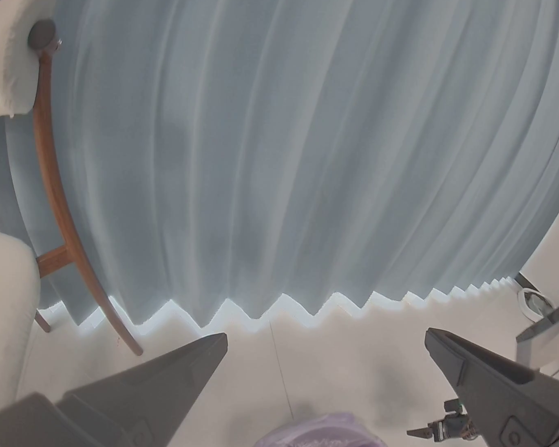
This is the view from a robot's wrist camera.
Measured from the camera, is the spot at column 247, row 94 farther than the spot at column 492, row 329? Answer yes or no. No
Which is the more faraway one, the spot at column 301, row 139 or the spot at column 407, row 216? Between the spot at column 407, row 216 and the spot at column 301, row 139, the one that lies farther from the camera is the spot at column 407, row 216.
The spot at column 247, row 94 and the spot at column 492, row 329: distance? The Euclidean distance from the spot at column 247, row 94 to the spot at column 492, row 329 measures 1507 mm.
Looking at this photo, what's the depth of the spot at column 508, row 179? Relative to the camera, the spot at column 508, row 179 sits at a depth of 506 mm.
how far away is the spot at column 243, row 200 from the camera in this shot Relative to the camera, the spot at column 243, row 200 sits at a depth of 489 mm.
